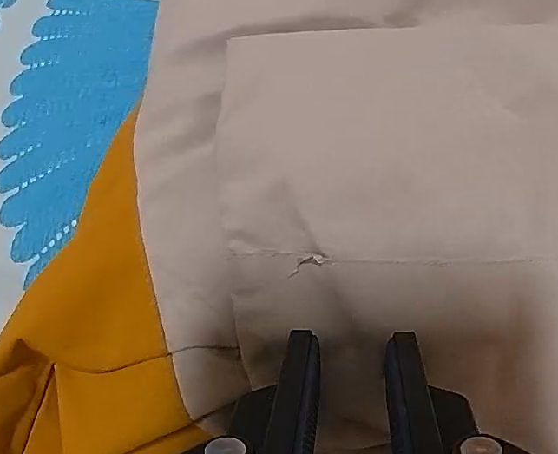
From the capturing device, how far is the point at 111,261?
0.14 meters

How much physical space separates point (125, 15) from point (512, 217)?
16.9 centimetres

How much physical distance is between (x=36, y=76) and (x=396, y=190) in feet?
0.51

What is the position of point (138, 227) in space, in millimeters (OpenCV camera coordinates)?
(-38, 0, 143)

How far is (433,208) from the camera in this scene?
125 millimetres

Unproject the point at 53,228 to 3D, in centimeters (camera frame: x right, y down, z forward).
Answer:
(-8.0, 0.1, 17.7)

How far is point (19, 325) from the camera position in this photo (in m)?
0.13

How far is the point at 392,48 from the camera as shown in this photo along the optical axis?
13.9cm

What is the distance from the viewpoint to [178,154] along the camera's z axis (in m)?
0.15

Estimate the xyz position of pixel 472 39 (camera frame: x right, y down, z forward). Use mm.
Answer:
(53, -53, 136)

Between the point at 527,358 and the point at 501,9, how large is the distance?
0.11 metres

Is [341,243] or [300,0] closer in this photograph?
[341,243]

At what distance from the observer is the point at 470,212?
0.403 feet

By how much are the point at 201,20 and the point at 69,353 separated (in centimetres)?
10.9

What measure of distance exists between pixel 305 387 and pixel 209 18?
0.394 feet

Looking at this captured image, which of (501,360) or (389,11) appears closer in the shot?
(501,360)

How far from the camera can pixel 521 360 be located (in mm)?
116

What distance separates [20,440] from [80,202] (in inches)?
3.25

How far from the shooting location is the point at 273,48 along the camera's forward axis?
0.15 m

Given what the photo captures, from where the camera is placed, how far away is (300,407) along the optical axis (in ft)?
0.30
